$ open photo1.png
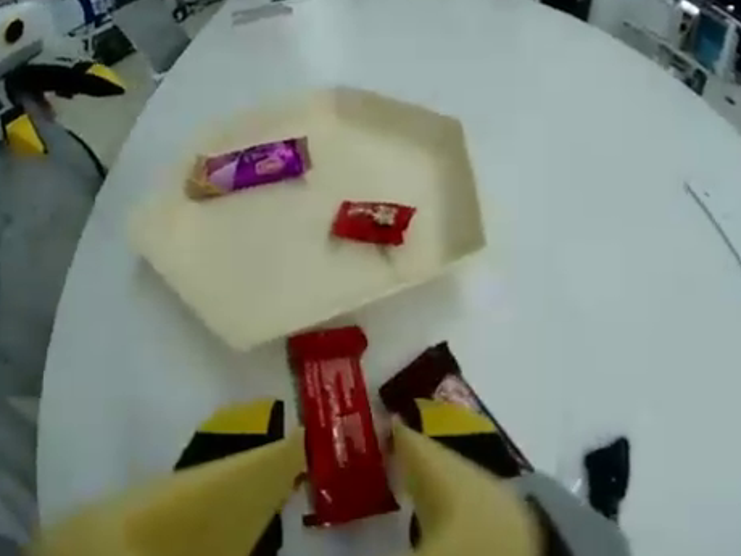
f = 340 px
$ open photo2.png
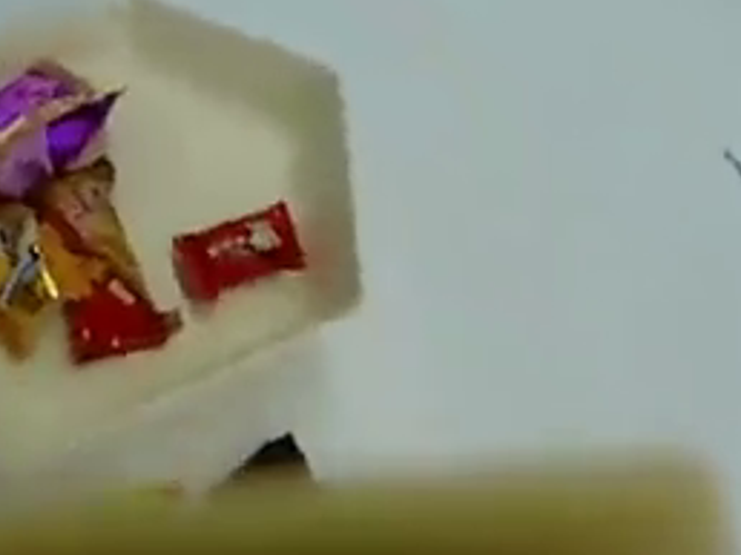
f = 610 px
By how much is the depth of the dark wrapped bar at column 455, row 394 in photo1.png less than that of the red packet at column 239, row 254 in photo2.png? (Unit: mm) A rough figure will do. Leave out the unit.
82
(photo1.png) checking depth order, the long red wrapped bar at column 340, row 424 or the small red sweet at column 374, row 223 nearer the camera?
long red wrapped bar
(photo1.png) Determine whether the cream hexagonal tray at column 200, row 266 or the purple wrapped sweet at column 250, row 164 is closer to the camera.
cream hexagonal tray
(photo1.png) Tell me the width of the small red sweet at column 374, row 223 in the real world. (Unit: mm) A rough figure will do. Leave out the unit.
22
